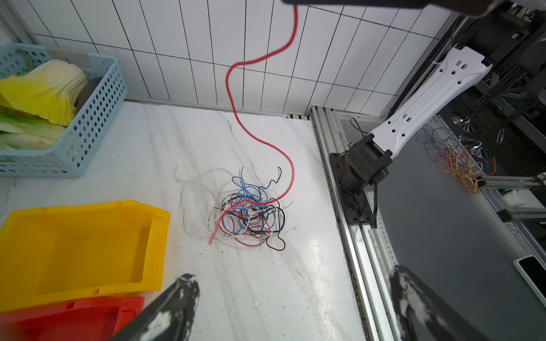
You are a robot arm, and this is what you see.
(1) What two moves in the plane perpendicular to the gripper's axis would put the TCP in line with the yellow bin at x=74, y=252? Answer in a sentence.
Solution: It's 32.7 cm to the left and 15.5 cm down.
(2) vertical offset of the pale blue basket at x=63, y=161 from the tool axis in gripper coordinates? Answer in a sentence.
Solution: It's 4.5 cm down.
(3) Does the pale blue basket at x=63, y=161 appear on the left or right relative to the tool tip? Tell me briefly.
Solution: Left for the pale blue basket.
